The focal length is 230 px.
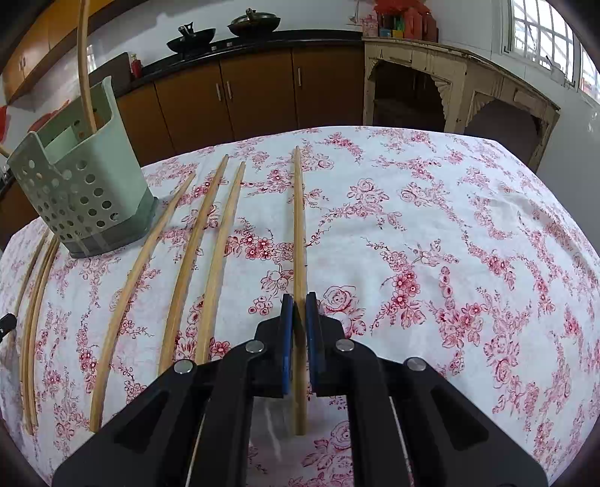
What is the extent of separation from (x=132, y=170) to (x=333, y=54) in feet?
4.159

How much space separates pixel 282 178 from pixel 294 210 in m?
0.052

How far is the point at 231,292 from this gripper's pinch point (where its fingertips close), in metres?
0.046

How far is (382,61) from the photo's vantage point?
0.799 meters

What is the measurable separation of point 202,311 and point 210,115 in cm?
129.7

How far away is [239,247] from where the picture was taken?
163mm

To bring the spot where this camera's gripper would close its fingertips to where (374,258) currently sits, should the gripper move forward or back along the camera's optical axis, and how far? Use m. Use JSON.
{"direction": "forward", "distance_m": 0.022}

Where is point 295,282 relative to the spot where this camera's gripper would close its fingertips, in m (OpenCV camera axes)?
(-0.004, -0.013, 0.011)

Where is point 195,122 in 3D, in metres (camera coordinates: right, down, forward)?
(-0.595, -0.690, 1.089)

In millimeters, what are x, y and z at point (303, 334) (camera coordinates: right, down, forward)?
(2, 49, 117)

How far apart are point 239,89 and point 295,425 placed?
1.336 meters

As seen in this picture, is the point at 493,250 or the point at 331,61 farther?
the point at 331,61

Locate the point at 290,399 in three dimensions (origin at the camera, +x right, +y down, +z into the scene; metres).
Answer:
(-0.005, 0.077, 0.097)

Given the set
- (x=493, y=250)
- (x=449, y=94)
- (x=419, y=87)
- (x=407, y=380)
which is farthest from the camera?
(x=419, y=87)

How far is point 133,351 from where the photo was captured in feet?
0.360

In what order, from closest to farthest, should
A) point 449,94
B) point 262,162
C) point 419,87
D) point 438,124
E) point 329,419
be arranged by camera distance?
point 329,419 < point 262,162 < point 449,94 < point 438,124 < point 419,87

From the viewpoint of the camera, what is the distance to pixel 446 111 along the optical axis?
537mm

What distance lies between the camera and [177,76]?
0.852 metres

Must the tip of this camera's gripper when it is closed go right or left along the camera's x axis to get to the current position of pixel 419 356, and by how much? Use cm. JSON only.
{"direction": "right", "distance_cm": 6.5}

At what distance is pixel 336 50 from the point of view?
2.981 feet

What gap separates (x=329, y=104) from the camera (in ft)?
3.843

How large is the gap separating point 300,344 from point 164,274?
0.111 meters

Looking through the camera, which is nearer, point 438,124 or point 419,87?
point 438,124

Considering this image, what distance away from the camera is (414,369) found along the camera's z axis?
0.207 ft

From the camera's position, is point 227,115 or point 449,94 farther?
point 227,115

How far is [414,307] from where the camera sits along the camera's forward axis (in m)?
0.125

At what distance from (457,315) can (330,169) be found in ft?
0.577
